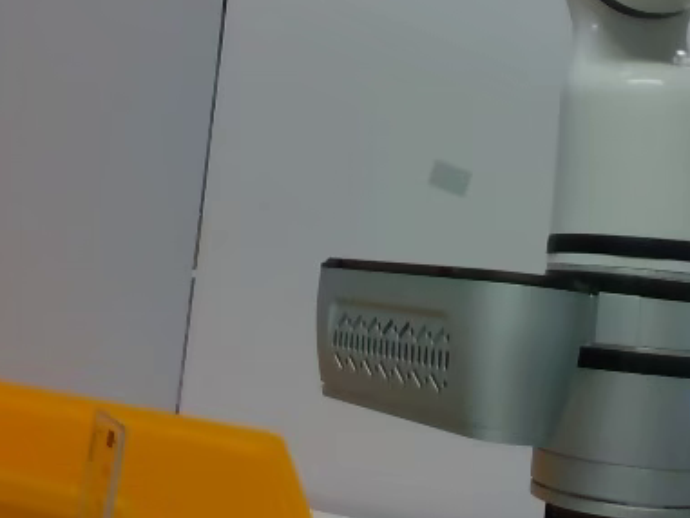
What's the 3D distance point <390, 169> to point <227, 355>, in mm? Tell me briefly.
It comes to 197 mm.
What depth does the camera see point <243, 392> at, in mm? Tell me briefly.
Close to 875 mm.
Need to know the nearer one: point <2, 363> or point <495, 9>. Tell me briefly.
Point <2, 363> sits closer.
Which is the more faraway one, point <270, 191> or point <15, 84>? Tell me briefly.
I'd go with point <270, 191>.
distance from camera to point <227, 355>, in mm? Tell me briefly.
Close to 878 mm.
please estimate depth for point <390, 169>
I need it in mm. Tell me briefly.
Somewhere near 834 mm.
